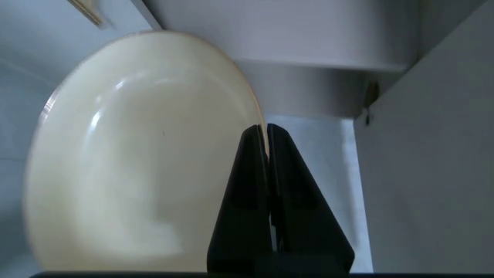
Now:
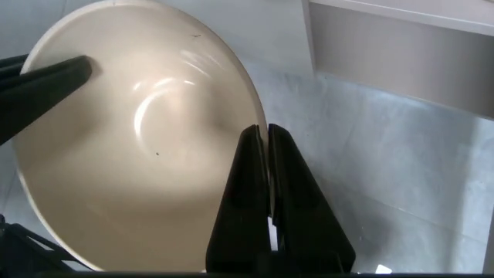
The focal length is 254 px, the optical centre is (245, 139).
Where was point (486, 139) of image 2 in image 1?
[350, 135]
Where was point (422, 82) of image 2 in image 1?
[294, 102]
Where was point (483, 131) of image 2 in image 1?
[347, 130]
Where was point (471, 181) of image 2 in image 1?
[351, 169]
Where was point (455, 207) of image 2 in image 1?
[346, 191]
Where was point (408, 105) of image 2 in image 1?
[295, 122]
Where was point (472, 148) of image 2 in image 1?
[345, 144]
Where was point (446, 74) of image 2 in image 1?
[307, 94]
